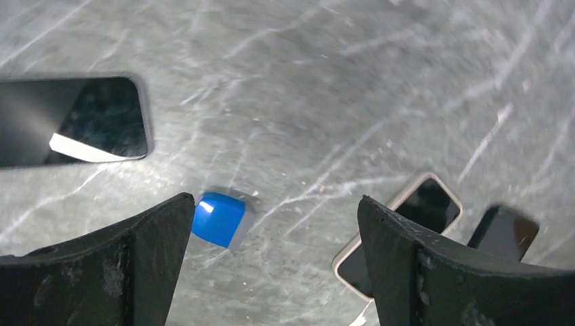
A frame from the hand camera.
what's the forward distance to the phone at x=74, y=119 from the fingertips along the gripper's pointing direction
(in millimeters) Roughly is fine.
about 94 mm
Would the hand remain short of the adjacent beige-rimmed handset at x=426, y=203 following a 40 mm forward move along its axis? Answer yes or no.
yes
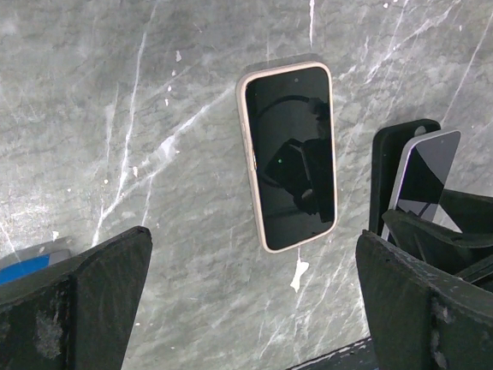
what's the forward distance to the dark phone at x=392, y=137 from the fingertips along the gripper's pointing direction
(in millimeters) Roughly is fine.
about 172 mm
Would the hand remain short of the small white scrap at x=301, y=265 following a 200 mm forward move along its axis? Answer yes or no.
no
